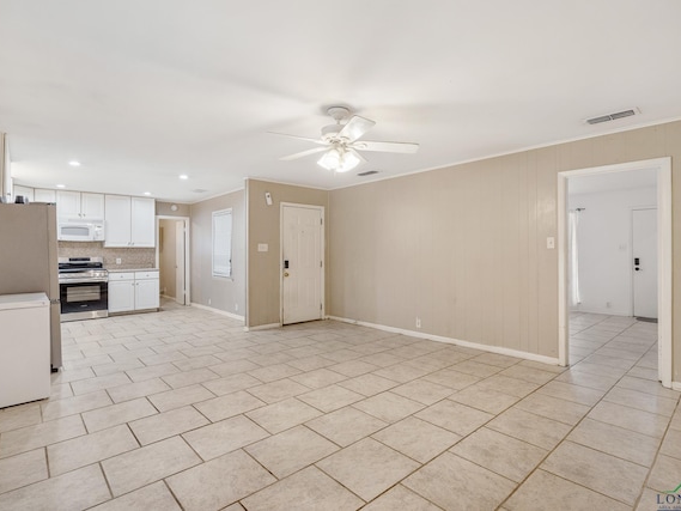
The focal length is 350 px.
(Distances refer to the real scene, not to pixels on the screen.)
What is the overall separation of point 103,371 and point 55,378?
41cm

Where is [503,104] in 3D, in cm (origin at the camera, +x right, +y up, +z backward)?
(138, 127, -292)

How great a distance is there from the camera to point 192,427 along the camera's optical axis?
2.65 metres

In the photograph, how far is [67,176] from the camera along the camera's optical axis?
232 inches

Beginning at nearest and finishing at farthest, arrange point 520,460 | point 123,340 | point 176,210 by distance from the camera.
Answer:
point 520,460 → point 123,340 → point 176,210

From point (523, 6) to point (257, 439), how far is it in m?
3.04

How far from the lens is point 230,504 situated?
6.01ft

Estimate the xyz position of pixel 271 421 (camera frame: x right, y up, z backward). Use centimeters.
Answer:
(-52, -127, -272)

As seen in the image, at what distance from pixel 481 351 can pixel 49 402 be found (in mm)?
4552

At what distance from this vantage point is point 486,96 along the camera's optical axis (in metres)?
2.77

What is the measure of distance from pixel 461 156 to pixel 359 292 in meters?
2.89

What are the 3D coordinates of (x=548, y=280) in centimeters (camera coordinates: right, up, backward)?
(240, -29, -395)

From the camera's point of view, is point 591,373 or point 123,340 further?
point 123,340

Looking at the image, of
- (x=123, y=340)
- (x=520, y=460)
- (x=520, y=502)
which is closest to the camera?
(x=520, y=502)

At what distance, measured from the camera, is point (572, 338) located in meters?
5.20

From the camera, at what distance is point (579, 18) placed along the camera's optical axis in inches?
72.9

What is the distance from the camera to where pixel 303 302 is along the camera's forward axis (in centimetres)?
656

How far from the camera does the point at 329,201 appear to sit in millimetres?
6856

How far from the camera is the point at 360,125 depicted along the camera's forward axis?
2.68m

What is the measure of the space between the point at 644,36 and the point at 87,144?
16.8ft

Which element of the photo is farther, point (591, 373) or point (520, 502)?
point (591, 373)

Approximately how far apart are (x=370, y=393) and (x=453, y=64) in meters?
2.74

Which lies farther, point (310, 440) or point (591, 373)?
point (591, 373)
